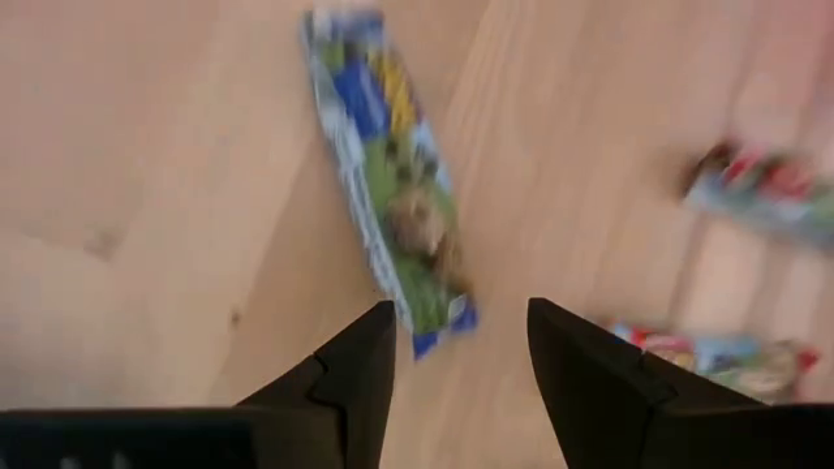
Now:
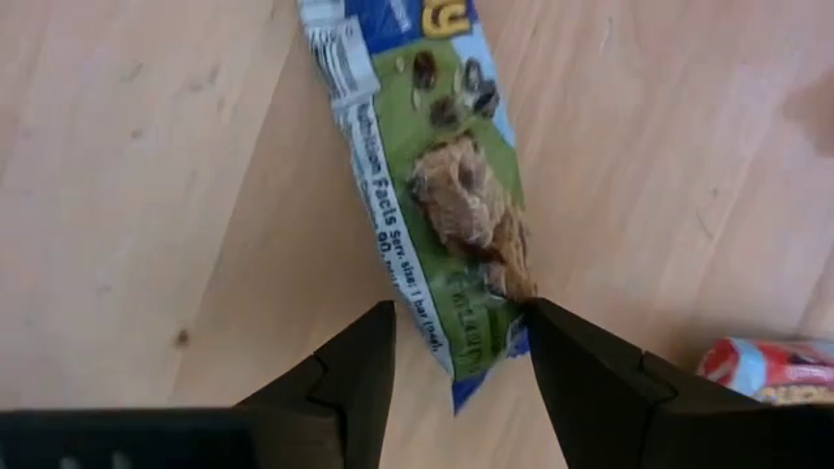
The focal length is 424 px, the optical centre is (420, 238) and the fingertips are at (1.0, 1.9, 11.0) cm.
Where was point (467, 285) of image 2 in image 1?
[423, 278]
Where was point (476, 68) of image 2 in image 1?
[422, 149]
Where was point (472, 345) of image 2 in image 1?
[425, 314]
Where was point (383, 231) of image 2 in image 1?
[369, 245]
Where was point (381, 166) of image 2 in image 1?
[367, 205]
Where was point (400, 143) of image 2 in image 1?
[379, 192]
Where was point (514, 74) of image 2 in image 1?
[451, 150]
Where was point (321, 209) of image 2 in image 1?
[328, 232]
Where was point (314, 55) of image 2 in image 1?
[328, 140]
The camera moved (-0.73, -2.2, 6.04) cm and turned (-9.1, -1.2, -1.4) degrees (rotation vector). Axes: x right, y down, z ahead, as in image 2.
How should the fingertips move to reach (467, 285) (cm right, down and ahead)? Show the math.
Same point in image 1: (423, 278)
Lens distortion: small
With the camera's turn undone = (423, 278) rotated by (9.1, 1.2, 1.4) degrees = (432, 211)
Parallax in y = 211 − 285 = -74 px
Pixels from centre = 211 − 238 = -27 px
Depth = (focal length × move down − pixels from centre × move ahead) / parallax = (424 × (-2.2) − (-27) × 6.04) / (-74) = (-932.8 − (-163.08)) / (-74) = -769.72 / (-74) = 10.4 cm
Right of the camera = (x − centre x) × depth / focal length = (467 − 420) × 10.4 / 424 = 1.2 cm
Down from the camera = (y − centre y) × depth / focal length = (285 − 238) × 10.4 / 424 = 1.2 cm
Offset = (right, down, depth) − fingertips = (1.2, 1.2, 10.4) − (1.0, 1.9, 11.0) = (0.2, -0.7, -0.6) cm
Between the fingers? yes
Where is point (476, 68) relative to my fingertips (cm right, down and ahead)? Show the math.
Same point in image 1: (422, 149)
Lens distortion: small
With the camera's turn undone = (422, 149) rotated by (9.1, 1.2, 1.4) degrees = (434, 76)
Parallax in x = 434 − 476 = -42 px
Pixels from centre = 434 − 420 = 14 px
Depth = (focal length × move right − pixels from centre × move ahead) / parallax = (424 × (-0.73) − 14 × 6.04) / (-42) = (-309.52 − 84.56) / (-42) = -394.08 / (-42) = 9.4 cm
Right of the camera = (x − centre x) × depth / focal length = (476 − 420) × 9.4 / 424 = 1.2 cm
Down from the camera = (y − centre y) × depth / focal length = (68 − 238) × 9.4 / 424 = -3.8 cm
Offset = (right, down, depth) − fingertips = (1.2, -3.8, 9.4) − (1.0, 1.9, 11.0) = (0.2, -5.7, -1.6) cm
Between the fingers? no
